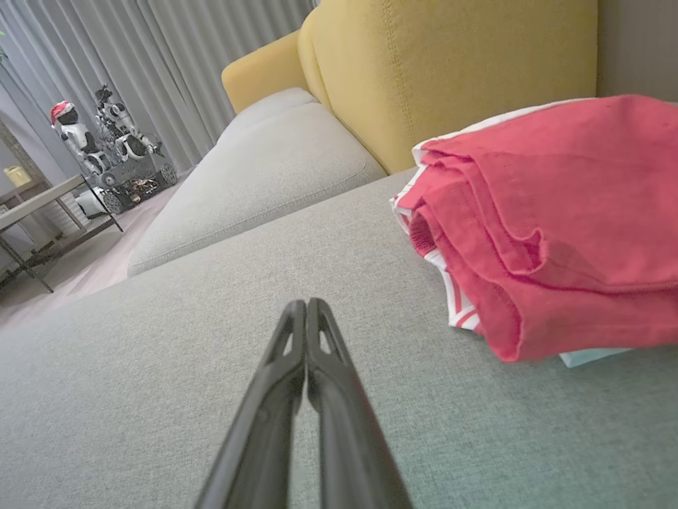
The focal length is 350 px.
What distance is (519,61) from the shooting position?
0.519m

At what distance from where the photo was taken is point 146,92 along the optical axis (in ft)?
10.789

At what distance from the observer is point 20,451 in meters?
0.226

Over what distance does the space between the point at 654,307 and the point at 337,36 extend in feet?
2.564

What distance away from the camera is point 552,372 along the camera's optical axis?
0.170m

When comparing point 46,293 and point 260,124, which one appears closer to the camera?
point 260,124

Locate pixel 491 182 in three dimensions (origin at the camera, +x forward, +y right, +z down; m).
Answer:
(0.174, 0.071, -0.033)

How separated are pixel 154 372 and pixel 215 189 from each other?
1.843 feet

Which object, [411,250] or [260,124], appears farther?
[260,124]

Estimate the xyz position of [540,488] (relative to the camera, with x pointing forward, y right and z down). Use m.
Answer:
(0.136, 0.080, 0.092)

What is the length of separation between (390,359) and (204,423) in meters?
0.121

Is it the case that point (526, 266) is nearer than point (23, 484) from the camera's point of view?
Yes

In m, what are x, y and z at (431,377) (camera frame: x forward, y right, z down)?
(0.184, 0.049, 0.065)

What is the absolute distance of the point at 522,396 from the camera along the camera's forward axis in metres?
0.165

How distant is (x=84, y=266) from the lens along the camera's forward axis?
1.991m

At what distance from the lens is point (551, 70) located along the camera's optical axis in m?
0.532

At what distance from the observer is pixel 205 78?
3370 millimetres

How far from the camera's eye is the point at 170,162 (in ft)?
11.486

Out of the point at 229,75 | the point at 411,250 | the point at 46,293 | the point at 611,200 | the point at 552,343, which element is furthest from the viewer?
the point at 229,75

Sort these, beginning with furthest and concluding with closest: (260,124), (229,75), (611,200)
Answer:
(229,75)
(260,124)
(611,200)

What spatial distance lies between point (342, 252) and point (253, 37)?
3687mm

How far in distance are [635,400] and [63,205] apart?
3.654m

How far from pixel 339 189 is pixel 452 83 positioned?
9.04 inches
